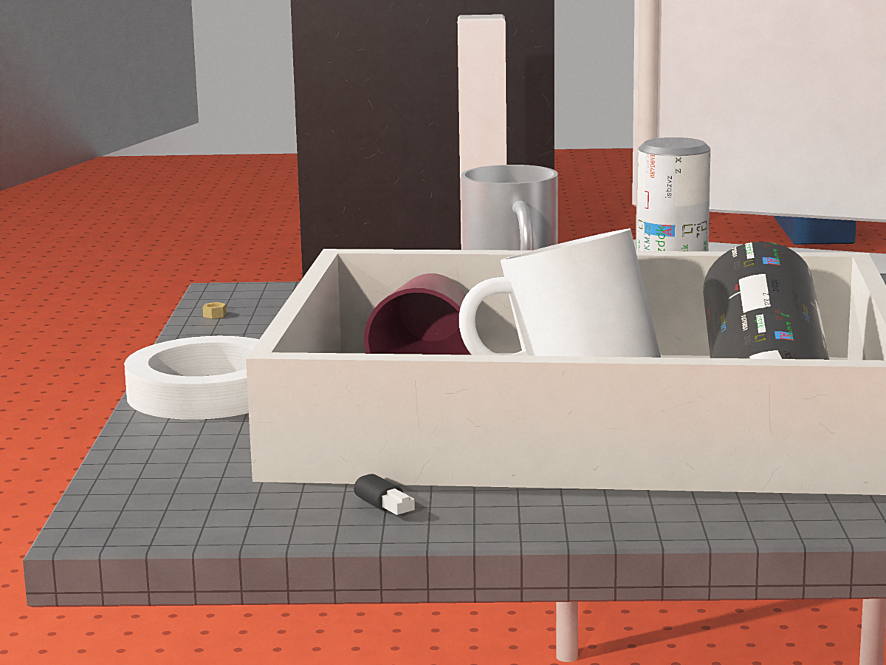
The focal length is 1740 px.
Question: At what distance from the camera does the mug at (571, 301) appear?
Answer: 41.1 inches.

Question: Work out how far the plug at (383, 494) is from the camera's viewpoint.
Answer: 37.8 inches.

Question: The mug at (571, 301) and the plug at (383, 494): distance?
Answer: 6.9 inches.

Question: distance camera the nut at (214, 310)
Answer: 52.8 inches.

Question: Which object has the greater depth, pixel (533, 287) or pixel (432, 330)?
Answer: Pixel (432, 330).

Question: Which of pixel (871, 280) and pixel (531, 647) is at the front, depth-wise?
Answer: Pixel (871, 280).

Question: Give the depth of pixel (416, 529) relative to the camera.
Answer: 37.0 inches.

Question: Work out how far pixel (854, 248) is from the camera's viewpoint.
Answer: 167.9 inches.

